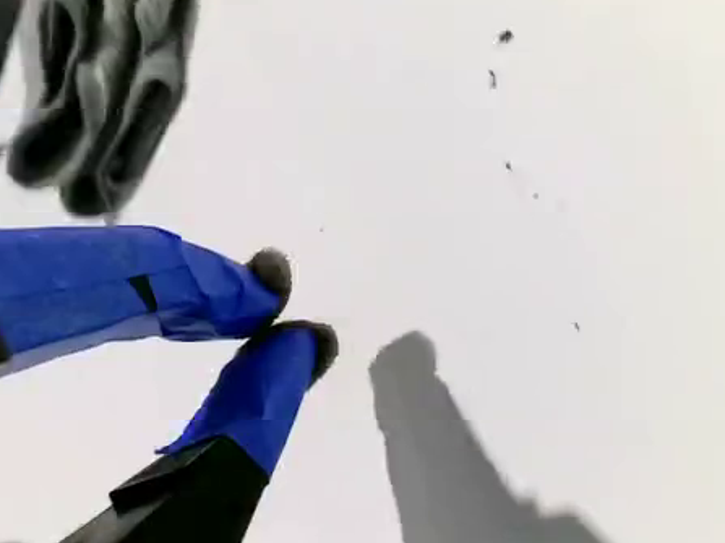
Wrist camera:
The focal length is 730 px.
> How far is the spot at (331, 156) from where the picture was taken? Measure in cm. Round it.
~19 cm
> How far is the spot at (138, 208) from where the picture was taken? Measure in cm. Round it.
~27 cm
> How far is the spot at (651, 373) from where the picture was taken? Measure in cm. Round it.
~12 cm
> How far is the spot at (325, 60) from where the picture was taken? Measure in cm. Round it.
~20 cm
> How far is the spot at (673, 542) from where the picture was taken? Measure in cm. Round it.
~11 cm
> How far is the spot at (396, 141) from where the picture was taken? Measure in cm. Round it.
~17 cm
